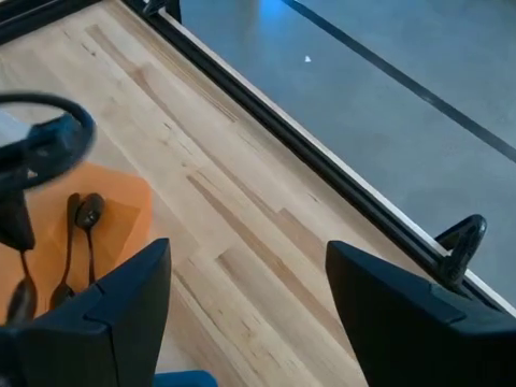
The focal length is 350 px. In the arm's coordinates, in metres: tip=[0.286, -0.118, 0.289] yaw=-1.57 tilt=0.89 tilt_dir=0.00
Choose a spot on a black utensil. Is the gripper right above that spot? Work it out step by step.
Black utensil: at (90, 210)
Spot straight below the gripper: (234, 353)
Gap right in the picture ≈ -0.177 m
Gap up in the picture ≈ 0.157 m
Picture right, in the arm's axes = (cos(yaw), sin(yaw)) = (cos(-1.57), sin(-1.57)) = (0.001, -1.000)
Picture up, in the arm's axes = (-sin(yaw), cos(yaw)) = (1.000, 0.001)
Move = gap right × picture right + gap up × picture up = -0.177 × (0.001, -1.000) + 0.157 × (1.000, 0.001) = (0.157, 0.177) m
New position = tip + move = (0.286, -0.118) + (0.157, 0.177) = (0.443, 0.059) m
Length of the move = √(0.157² + 0.177²) = 0.237 m
Lined up (within 0.02 m)? 0.237 ≥ 0.02, so no
